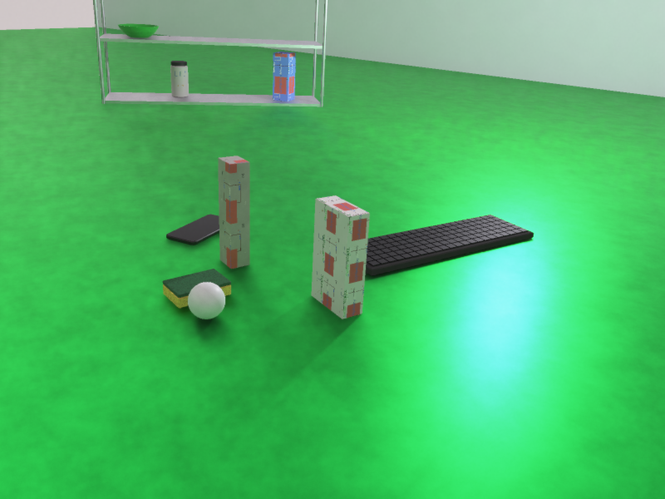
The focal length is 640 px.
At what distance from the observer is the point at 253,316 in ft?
3.282

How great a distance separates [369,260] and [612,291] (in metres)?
0.442

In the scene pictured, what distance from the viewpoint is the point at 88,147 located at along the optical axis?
189.4cm

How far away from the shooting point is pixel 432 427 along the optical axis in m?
0.769

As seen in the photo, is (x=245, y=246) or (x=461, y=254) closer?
(x=245, y=246)

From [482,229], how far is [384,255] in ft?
0.926

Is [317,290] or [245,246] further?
[245,246]

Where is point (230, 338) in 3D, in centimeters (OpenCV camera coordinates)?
(-15.0, 13.0, 93.7)

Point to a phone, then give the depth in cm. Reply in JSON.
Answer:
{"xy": [196, 230], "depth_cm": 130.0}

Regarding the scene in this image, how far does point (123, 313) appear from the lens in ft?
3.237

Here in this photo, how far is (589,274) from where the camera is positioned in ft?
3.990

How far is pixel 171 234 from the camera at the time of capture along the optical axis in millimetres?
1273

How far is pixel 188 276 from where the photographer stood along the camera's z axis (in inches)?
41.86

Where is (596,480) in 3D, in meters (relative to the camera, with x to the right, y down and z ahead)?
(0.290, 0.254, 0.700)

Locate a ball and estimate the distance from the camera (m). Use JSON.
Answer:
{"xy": [206, 300], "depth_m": 0.953}

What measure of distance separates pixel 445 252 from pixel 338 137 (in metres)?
1.034

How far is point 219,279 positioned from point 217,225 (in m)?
0.294

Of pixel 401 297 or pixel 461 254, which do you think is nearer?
pixel 401 297

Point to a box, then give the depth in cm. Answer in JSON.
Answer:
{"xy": [233, 210], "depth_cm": 111.8}

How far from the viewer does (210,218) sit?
4.499 feet
